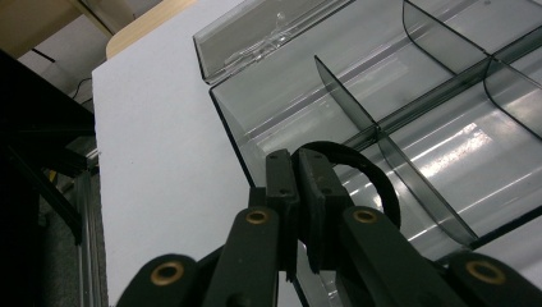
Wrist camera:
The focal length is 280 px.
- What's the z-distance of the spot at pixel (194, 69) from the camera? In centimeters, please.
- Depth: 23.6cm.
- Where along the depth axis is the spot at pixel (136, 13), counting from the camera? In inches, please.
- It's roughly 73.2in from the lens.
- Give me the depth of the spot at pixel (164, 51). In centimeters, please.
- Roughly 26.4cm from the viewpoint.
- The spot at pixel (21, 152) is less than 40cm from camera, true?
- No
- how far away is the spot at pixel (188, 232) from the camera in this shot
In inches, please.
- It's roughly 6.6in from the lens.
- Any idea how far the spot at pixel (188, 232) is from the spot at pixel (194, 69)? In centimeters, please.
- About 13.8cm.
